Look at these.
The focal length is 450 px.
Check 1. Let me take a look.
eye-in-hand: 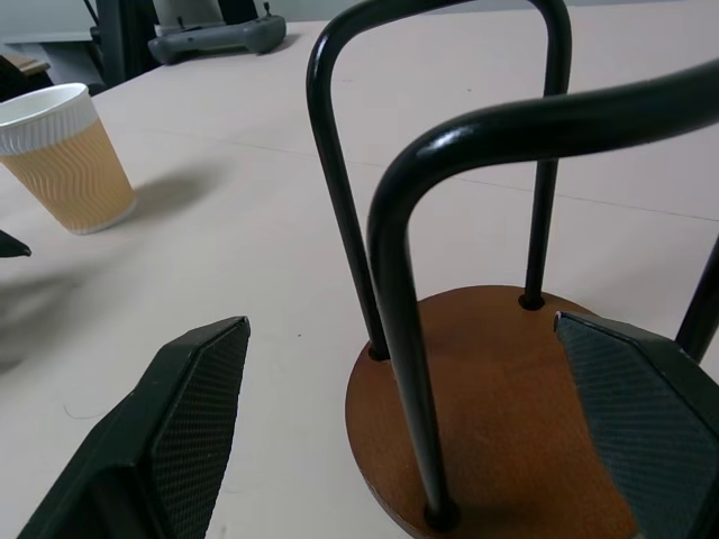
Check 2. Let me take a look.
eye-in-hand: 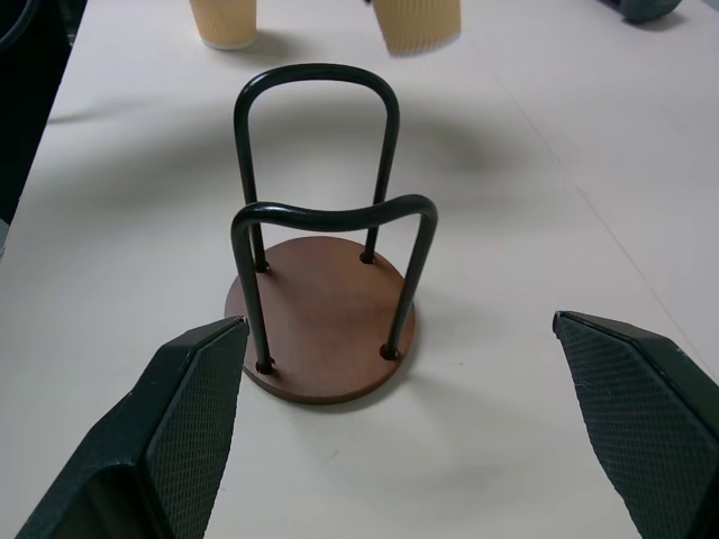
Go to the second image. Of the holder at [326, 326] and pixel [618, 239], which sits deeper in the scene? Pixel [618, 239], I'd say.
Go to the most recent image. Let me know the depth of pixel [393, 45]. The depth is 30 centimeters.
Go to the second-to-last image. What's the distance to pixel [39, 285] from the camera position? It's roughly 28 centimeters from the lens.
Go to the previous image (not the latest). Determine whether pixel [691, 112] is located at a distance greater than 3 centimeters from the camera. Yes.
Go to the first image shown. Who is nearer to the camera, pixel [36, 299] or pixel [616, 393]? I'd say pixel [616, 393].
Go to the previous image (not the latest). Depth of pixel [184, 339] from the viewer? It's roughly 8 centimeters from the lens.
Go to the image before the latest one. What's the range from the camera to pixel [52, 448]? I'd estimate 18 centimeters.
